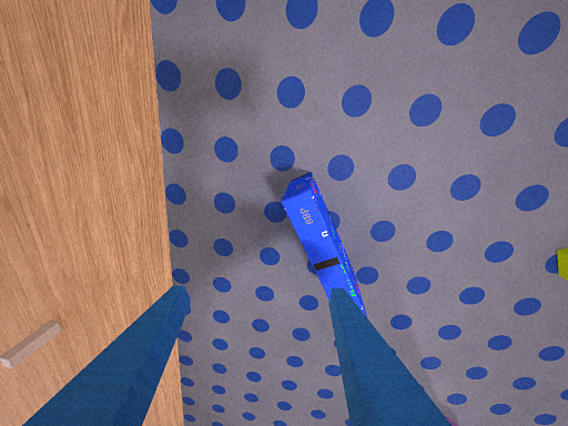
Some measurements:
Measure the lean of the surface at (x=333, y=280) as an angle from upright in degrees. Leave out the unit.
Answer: 90
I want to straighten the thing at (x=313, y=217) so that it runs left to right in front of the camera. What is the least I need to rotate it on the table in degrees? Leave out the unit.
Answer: 64
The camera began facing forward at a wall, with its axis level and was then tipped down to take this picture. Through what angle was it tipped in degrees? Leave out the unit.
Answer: 67
